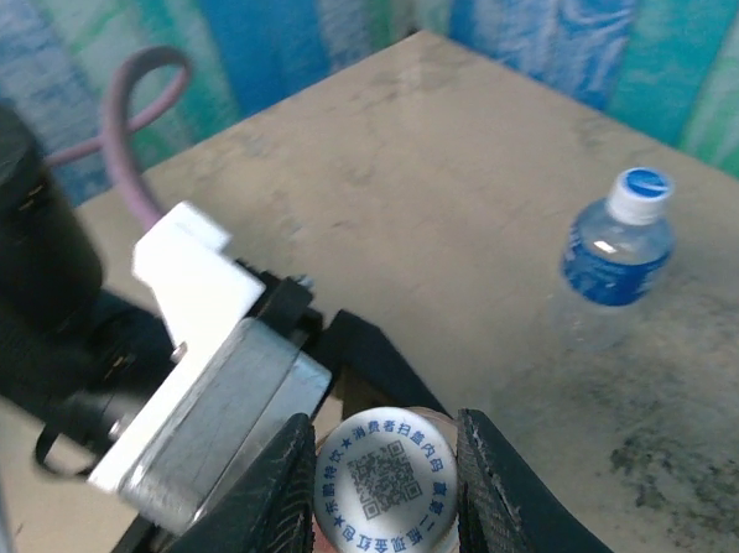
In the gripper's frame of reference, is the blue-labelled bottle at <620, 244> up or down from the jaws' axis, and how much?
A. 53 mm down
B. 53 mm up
A. 53 mm down
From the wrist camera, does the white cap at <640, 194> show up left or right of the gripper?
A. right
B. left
A. right
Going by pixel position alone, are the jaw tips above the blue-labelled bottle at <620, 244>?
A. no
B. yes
A. no
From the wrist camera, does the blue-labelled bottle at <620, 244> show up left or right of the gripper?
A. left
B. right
B. right
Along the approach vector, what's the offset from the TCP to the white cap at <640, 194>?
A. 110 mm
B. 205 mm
B. 205 mm
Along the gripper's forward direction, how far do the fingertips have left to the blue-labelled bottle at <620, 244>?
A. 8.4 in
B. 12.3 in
A. 8.4 in
